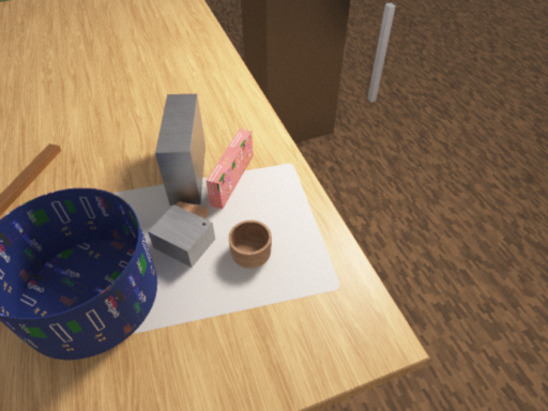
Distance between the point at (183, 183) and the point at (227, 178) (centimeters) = 7
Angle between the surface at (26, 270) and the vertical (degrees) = 2
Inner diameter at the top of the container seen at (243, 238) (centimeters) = 5
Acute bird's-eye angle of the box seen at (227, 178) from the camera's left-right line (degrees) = 71
